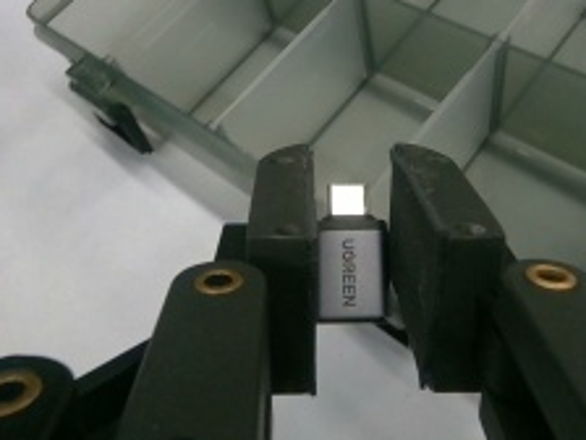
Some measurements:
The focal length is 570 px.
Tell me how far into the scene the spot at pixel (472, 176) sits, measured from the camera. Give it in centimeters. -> 17 cm
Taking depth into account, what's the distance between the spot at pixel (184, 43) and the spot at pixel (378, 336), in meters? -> 0.12 m
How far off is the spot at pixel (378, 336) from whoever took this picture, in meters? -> 0.16 m
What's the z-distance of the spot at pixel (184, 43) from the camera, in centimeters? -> 19 cm
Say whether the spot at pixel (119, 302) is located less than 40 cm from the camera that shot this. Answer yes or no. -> yes
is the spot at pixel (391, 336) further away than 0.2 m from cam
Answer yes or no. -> no
